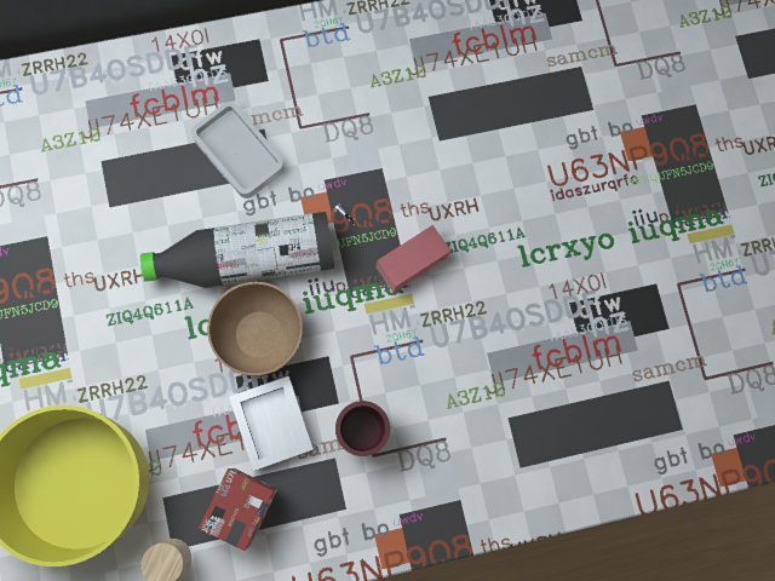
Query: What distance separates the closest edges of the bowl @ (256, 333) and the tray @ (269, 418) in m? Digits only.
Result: 0.011
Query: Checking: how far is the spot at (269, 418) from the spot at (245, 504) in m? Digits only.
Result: 0.102
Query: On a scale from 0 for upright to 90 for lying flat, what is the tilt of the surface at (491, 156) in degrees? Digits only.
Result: 90
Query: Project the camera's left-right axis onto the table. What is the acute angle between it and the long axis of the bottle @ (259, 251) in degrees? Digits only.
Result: 9
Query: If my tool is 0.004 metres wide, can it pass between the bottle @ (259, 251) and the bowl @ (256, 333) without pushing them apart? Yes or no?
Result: Yes
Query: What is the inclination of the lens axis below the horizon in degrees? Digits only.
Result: 79
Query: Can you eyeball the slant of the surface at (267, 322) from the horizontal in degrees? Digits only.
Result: 0
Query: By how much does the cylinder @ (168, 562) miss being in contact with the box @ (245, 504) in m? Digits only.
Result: 0.028
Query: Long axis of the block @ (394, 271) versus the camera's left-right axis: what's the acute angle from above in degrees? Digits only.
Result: 34
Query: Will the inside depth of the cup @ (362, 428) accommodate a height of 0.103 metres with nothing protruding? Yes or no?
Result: No
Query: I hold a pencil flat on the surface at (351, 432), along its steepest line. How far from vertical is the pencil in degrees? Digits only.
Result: 89
